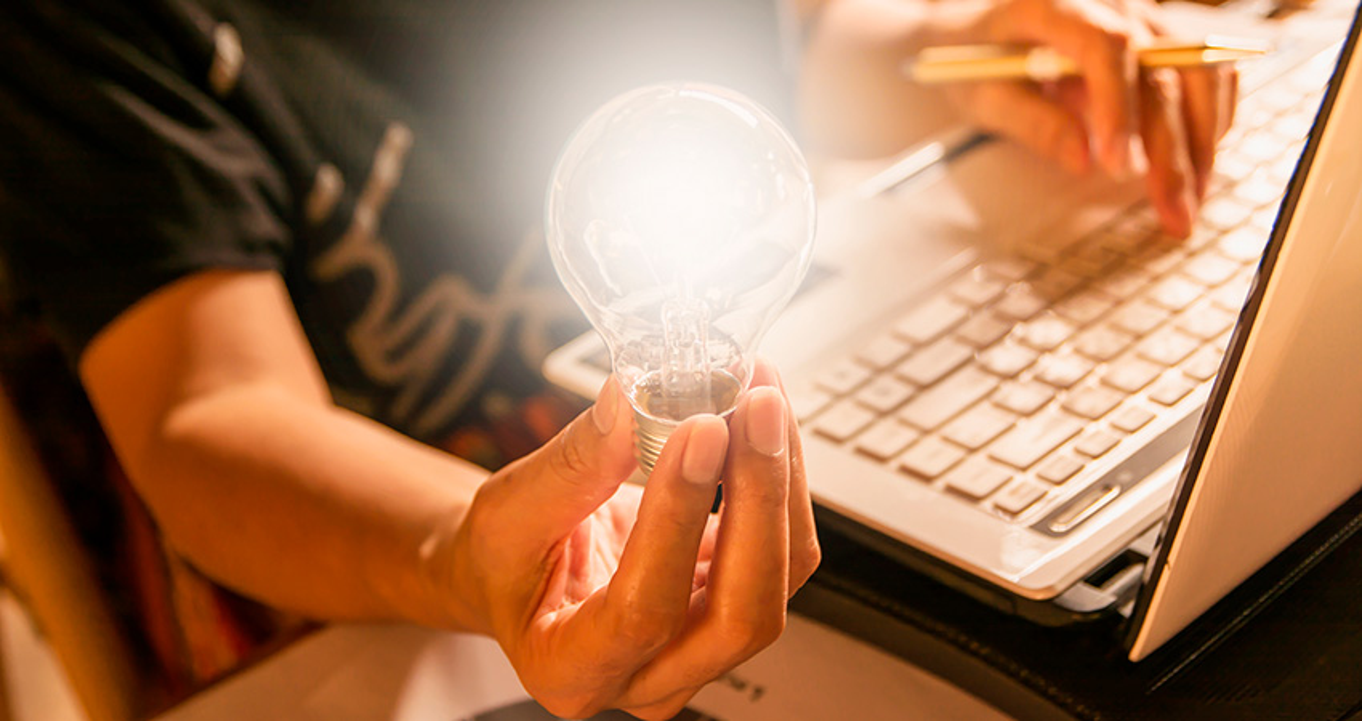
**Question:** Judging from the image, how far is the yellow pencil @ (1058,63) from the light bulb @ (680,244) (centimeters)? Leave out the unit.
**Answer:** 25.1

**Question:** Edge to edge, how wide is the light bulb @ (680,244) (centimeters)? Leave out the unit.
**Answer:** 6.3

**Question:** Is it the light bulb @ (680,244) or the yellow pencil @ (1058,63) that's closer to the camera?
**Answer:** light bulb

